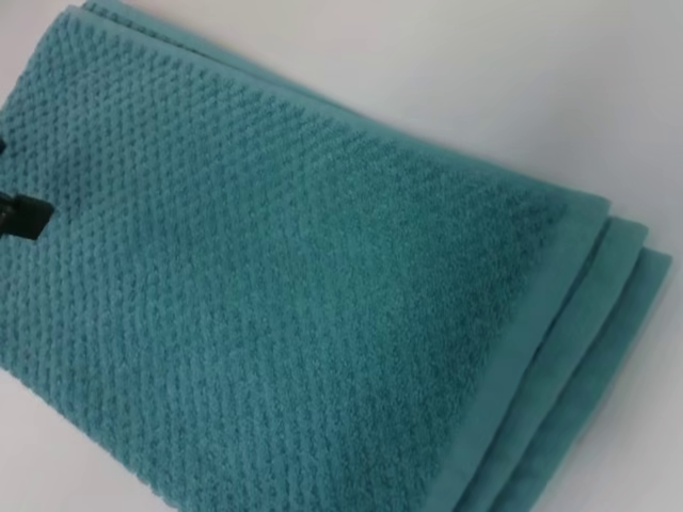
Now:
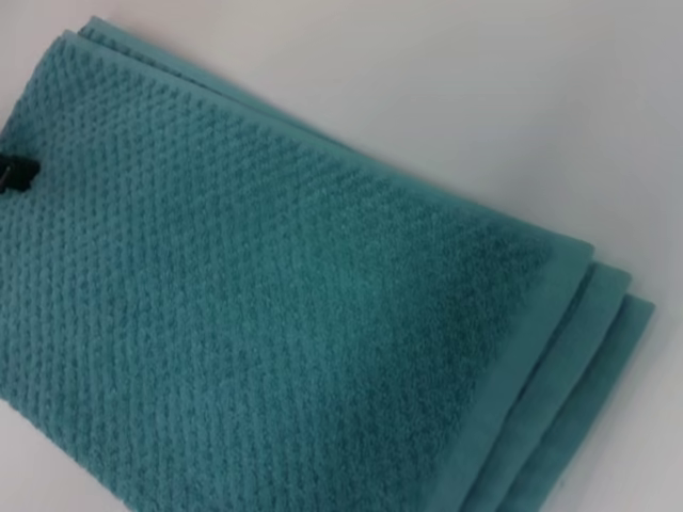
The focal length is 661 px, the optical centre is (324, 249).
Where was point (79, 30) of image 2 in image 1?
[82, 5]
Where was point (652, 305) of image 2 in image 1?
[669, 257]
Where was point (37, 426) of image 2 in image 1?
[49, 402]
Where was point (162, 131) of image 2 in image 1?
[165, 103]
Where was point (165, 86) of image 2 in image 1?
[167, 58]
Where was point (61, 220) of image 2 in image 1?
[66, 196]
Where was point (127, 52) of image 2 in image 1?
[129, 25]
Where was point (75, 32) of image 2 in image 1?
[78, 6]
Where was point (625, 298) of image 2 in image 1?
[642, 251]
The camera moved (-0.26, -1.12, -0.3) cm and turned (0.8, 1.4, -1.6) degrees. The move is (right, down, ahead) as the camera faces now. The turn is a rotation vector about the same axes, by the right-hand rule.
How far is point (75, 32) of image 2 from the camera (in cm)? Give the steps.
In image 1: (78, 6)
Lens distortion: small
Corrected for the turn = (78, 6) rotated by (-0.8, -1.4, 1.6) degrees = (68, 7)
Disparity in y = 7 - 32 = -25 px
Pixels from centre = 7 - 249 = -242 px
Depth = (focal length × move down - pixels from centre × move ahead) / disparity = (661 × (-1.12) - (-242) × (-0.3)) / (-25) = (-740.32 - 72.6) / (-25) = -812.92 / (-25) = 32.5 cm
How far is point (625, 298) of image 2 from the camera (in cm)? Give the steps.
In image 1: (642, 251)
Lens distortion: small
Corrected for the turn = (642, 251) rotated by (-0.8, -1.4, 1.6) degrees = (622, 269)
Disparity in y = 269 - 298 = -29 px
Pixels from centre = 269 - 249 = 20 px
Depth = (focal length × move down - pixels from centre × move ahead) / disparity = (661 × (-1.12) - 20 × (-0.3)) / (-29) = (-740.32 - (-6)) / (-29) = -734.32 / (-29) = 25.3 cm
